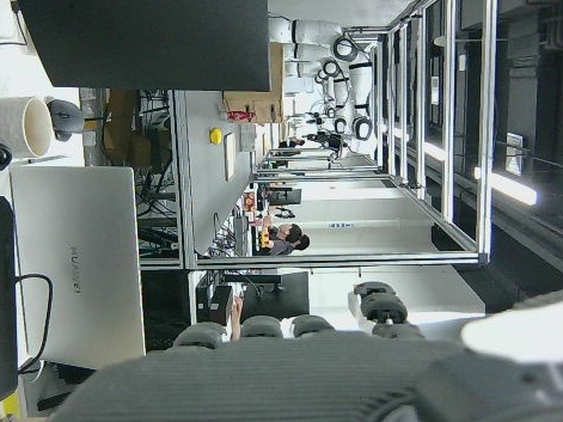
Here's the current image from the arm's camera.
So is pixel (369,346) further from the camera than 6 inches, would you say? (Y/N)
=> N
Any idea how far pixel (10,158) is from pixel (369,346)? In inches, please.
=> 26.8 inches
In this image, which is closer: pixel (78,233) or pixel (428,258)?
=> pixel (78,233)
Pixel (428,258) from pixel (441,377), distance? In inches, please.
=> 65.2 inches
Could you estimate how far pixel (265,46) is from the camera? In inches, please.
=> 29.2 inches
